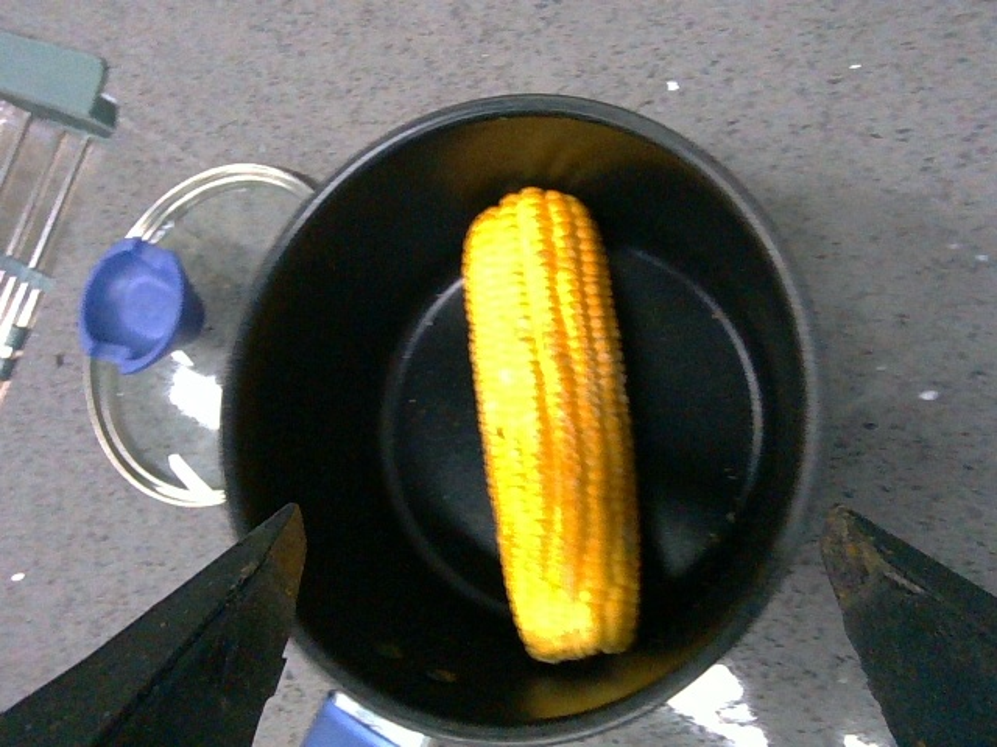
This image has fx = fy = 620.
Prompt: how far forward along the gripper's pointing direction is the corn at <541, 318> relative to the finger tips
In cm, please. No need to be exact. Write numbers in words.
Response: eleven centimetres

